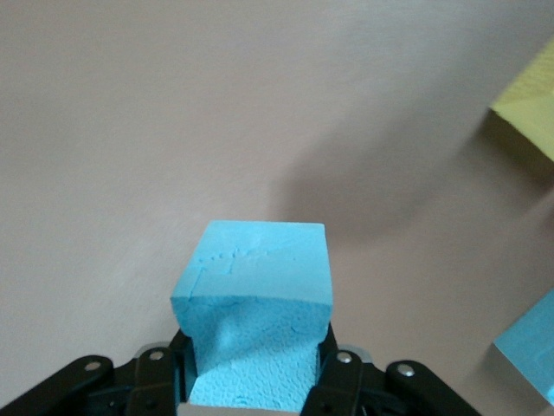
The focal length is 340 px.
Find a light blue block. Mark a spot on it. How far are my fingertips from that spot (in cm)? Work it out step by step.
Where the fingertips would meet: at (258, 338), depth ≈ 16.4 cm
Light blue block: at (253, 296), depth ≈ 11.8 cm
Ahead = object depth - fingertip depth = 11.8 - 16.4 = -4.6 cm
Right of the fingertips ≈ 0.1 cm
Down from the fingertips ≈ -3.2 cm
Straight-line distance = sqrt(ahead^2 + right^2 + down^2) = sqrt((-4.6)^2 + 0.1^2 + (-3.2)^2) = 5.6 cm
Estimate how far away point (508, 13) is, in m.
0.208
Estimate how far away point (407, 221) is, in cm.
23.8
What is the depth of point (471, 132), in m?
0.223
